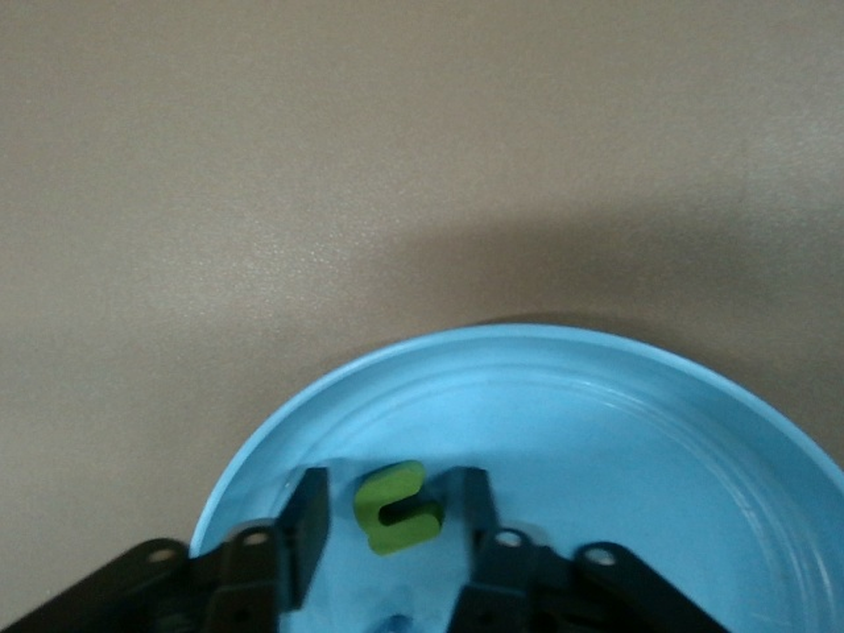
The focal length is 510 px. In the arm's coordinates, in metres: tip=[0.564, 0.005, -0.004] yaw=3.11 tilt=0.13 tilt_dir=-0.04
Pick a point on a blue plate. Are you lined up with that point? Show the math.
Blue plate: at (608, 438)
Going straight down, the gripper lands at: (394, 515)
Offset right in the image: about 0.065 m
Offset up in the image: about 0.027 m
Image right, in the arm's axes = (cos(yaw), sin(yaw)) = (cos(3.11), sin(3.11)) = (-1.000, 0.032)
Image up, in the arm's axes = (-sin(yaw), cos(yaw)) = (-0.032, -1.000)
Move = offset right * image right + offset up * image up = 0.065 * (-1.000, 0.032) + 0.027 * (-0.032, -1.000) = (-0.066, -0.025) m
New position = tip + move = (0.564, 0.005) + (-0.066, -0.025) = (0.498, -0.020) m
Distance to move = sqrt((-0.066)^2 + (-0.025)^2) = 0.071 m
Lined up (within 0.02 m)? 0.071 >= 0.02, so no
